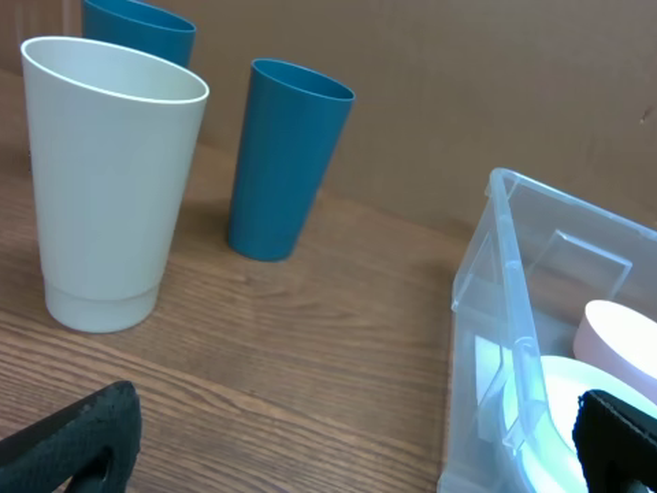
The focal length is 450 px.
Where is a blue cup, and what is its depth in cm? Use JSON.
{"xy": [297, 108], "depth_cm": 34.0}
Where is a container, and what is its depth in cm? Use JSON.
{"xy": [559, 255], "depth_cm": 49.1}
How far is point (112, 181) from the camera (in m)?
0.227
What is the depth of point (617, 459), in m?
0.081
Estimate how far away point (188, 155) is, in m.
0.255
